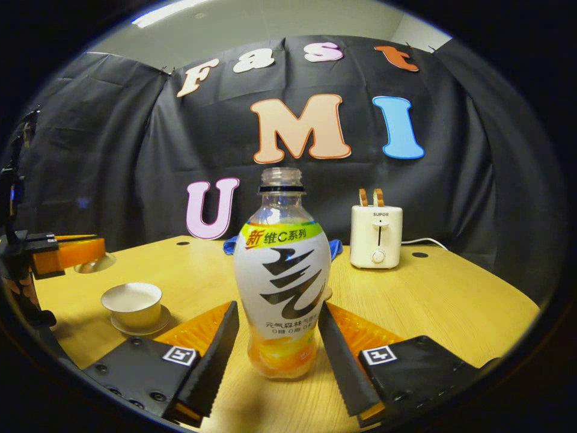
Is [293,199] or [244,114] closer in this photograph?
[293,199]

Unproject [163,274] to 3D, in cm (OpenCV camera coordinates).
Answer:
(-30.7, 16.2, 38.7)

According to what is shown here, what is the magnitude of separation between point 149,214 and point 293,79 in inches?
41.35

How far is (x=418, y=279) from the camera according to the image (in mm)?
348

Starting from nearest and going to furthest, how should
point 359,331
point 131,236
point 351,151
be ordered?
point 359,331, point 351,151, point 131,236

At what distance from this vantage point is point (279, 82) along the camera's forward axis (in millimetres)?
678

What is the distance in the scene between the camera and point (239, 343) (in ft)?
0.612

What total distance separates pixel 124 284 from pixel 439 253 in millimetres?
850

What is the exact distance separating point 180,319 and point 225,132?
0.798 meters

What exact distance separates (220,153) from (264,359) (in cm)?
82.6

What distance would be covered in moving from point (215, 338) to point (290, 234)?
8.3 centimetres

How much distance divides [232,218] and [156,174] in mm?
526

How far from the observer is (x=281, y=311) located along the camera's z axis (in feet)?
0.344

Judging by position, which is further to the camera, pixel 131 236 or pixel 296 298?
pixel 131 236

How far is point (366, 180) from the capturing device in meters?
0.651

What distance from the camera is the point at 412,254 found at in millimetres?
539

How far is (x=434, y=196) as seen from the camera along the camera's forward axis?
0.564 metres

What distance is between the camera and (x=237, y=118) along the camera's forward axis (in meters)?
0.722

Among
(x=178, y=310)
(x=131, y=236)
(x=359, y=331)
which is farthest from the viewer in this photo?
(x=131, y=236)

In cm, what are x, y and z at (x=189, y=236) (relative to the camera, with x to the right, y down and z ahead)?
(-48.9, 10.7, 86.0)

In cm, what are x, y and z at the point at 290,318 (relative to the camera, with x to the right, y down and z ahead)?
(0.2, 7.3, 10.7)

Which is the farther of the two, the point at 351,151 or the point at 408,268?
the point at 351,151

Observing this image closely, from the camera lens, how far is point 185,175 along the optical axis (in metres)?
0.807
